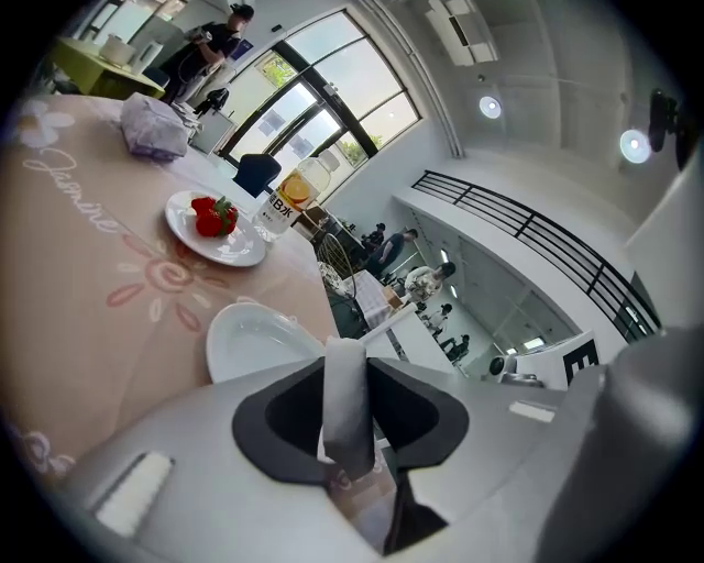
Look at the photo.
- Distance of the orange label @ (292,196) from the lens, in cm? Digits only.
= 25.0
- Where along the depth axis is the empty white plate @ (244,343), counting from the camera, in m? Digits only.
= 0.125
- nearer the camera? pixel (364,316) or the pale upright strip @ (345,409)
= pale upright strip @ (345,409)
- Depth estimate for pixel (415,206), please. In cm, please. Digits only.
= 397.2
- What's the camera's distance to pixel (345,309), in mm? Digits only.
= 2162
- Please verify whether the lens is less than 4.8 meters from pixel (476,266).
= Yes
